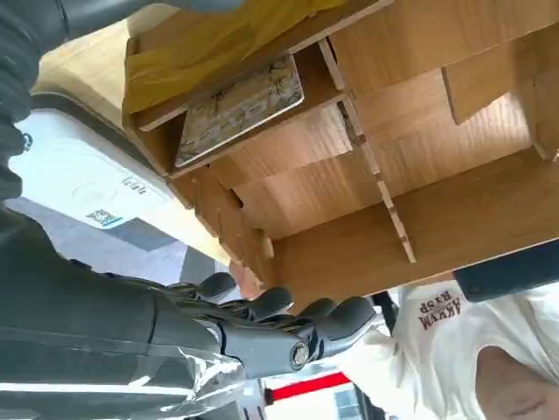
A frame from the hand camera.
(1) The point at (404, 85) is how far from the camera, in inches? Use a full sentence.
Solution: In this image, the depth of the point at (404, 85) is roughly 8.1 in.
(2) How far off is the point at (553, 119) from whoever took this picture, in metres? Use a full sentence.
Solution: Looking through the camera, the point at (553, 119) is about 0.215 m away.
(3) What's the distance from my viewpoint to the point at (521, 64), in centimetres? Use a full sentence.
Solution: Along the camera's viewing axis, the point at (521, 64) is 20.6 cm out.
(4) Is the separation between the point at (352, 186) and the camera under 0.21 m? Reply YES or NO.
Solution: NO
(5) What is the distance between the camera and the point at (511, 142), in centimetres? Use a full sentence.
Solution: Relative to the camera, the point at (511, 142) sits at a depth of 24.6 cm.
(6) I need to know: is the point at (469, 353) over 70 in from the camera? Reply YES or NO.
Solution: NO
